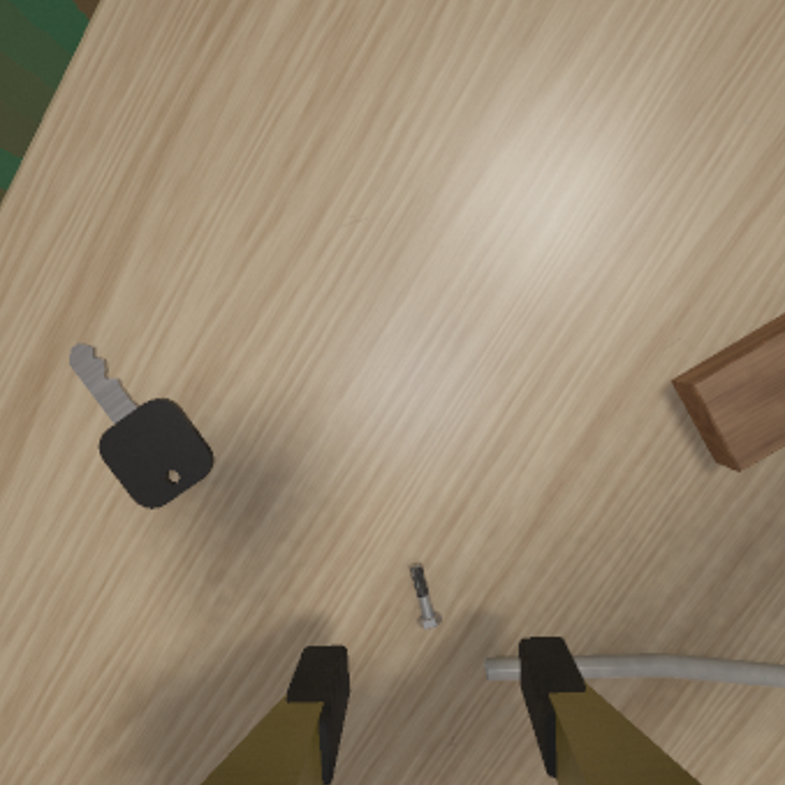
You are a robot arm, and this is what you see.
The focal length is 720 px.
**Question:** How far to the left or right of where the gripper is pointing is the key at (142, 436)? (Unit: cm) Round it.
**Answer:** 8 left

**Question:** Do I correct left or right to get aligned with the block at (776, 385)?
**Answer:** right

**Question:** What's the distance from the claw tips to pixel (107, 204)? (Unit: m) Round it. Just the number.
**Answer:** 0.14

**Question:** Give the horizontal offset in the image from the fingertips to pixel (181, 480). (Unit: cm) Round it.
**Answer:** 7 left

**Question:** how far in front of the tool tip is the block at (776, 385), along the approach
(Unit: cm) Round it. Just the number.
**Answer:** 3

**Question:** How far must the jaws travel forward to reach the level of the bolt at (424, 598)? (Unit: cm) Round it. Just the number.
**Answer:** 4

